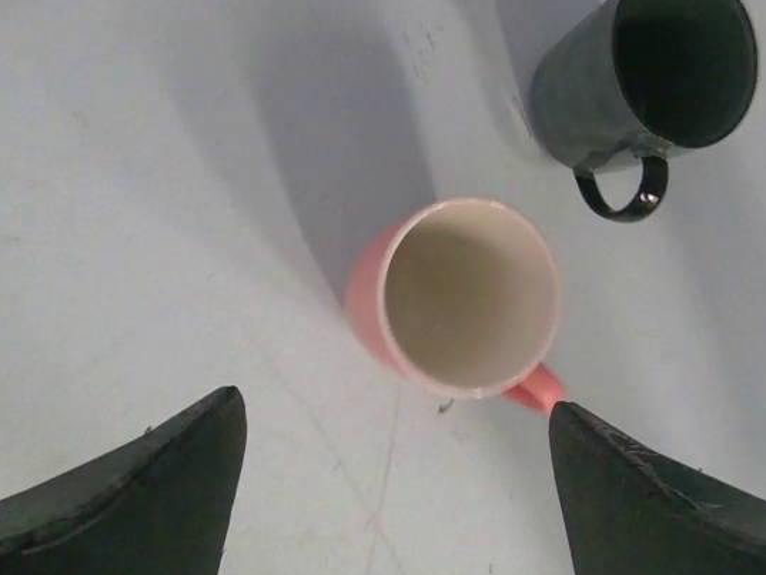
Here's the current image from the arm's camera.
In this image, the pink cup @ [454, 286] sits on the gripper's right.
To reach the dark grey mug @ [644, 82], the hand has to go right.
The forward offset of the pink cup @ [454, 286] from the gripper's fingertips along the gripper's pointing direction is 0.155 meters.
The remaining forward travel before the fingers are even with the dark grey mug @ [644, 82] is 0.233 meters.
